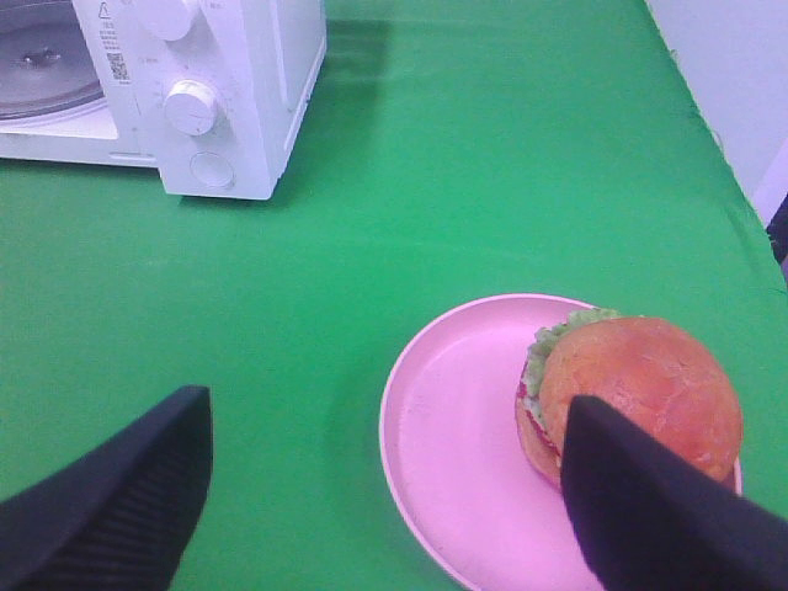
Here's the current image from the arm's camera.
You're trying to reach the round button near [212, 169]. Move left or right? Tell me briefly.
Left, I think.
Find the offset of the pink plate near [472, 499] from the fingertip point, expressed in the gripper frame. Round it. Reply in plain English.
5 cm right, 18 cm down and 18 cm forward, relative to the hand.
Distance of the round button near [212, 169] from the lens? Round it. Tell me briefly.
51 cm or so.
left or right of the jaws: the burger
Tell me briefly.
Confirmed: right.
